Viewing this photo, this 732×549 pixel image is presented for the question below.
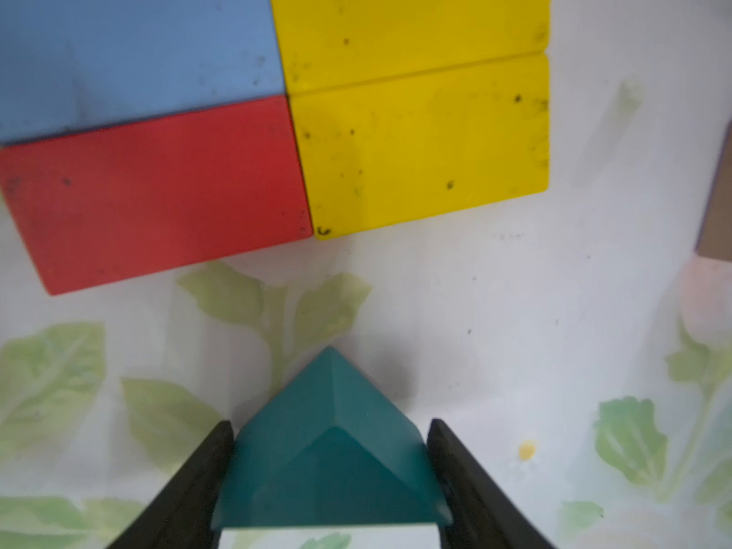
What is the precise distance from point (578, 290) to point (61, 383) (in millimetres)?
164

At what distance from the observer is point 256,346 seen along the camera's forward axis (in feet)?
0.300

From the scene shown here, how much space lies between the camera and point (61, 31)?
0.169 feet

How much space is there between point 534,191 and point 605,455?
11.7 cm

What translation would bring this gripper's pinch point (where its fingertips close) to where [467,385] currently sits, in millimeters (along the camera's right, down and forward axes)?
(45, -12, 17)

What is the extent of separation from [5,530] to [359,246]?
5.50 inches

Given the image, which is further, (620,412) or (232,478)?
(620,412)

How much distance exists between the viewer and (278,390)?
0.097 metres

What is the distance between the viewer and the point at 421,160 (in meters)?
0.074

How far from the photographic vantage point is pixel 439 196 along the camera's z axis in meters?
0.077

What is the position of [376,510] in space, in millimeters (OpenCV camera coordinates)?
(2, 51, 73)

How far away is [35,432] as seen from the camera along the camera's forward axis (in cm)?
8.2

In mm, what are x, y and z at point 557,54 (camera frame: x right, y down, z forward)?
(53, -57, 90)

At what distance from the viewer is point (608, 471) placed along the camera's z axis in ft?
0.463

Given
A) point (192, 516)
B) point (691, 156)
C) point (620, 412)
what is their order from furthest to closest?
point (620, 412) → point (691, 156) → point (192, 516)

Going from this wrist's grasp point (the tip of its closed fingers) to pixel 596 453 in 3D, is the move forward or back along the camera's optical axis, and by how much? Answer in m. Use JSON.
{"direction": "forward", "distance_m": 0.041}

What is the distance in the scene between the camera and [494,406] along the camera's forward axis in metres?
0.118

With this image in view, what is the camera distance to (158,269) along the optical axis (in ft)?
0.217

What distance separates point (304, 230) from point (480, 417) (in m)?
0.093

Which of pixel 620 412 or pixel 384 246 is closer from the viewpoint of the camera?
pixel 384 246

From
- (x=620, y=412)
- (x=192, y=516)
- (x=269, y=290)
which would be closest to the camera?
(x=192, y=516)

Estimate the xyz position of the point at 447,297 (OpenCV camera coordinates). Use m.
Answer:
(0.025, 0.007, 0.102)

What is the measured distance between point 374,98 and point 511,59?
33 millimetres

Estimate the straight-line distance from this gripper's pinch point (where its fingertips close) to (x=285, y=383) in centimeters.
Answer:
2.2

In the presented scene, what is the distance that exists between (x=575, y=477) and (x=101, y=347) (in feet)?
0.588

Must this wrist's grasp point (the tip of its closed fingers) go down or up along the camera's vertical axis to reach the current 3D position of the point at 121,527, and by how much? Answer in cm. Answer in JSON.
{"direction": "down", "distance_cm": 3.2}
